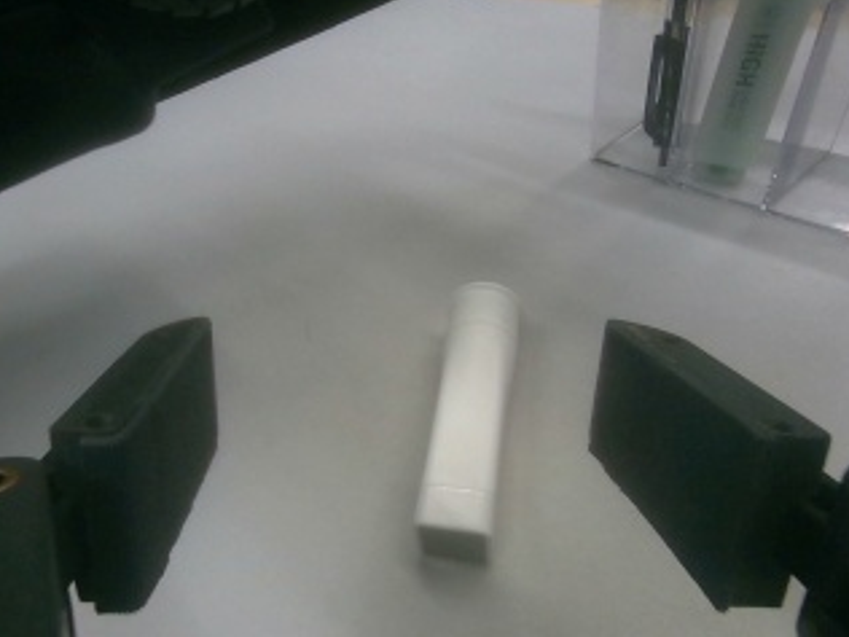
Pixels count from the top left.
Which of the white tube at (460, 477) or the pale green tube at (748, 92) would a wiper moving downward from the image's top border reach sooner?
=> The pale green tube.
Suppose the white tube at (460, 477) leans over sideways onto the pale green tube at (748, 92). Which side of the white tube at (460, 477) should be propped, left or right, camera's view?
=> Right.
